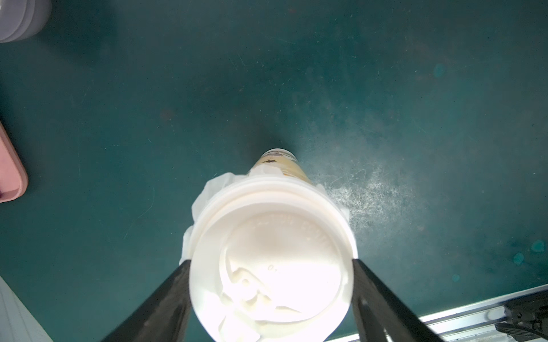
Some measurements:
planar fingertip move to the white lid seen at column 273, row 241 = Right by 1 mm and up by 20 mm.
the white lid seen at column 273, row 241 z-depth = 88 mm.
